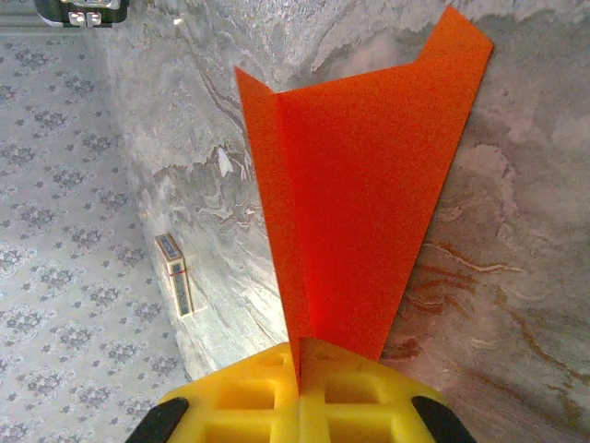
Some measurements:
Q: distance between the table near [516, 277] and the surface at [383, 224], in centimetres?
Approx. 4 centimetres.

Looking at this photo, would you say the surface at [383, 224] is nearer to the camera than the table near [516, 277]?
No.

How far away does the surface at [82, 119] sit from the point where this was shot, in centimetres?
Approx. 67 centimetres.

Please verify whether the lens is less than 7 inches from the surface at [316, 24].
Yes.

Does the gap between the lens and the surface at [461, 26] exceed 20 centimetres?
No.

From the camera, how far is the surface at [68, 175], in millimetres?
Approx. 652 millimetres.

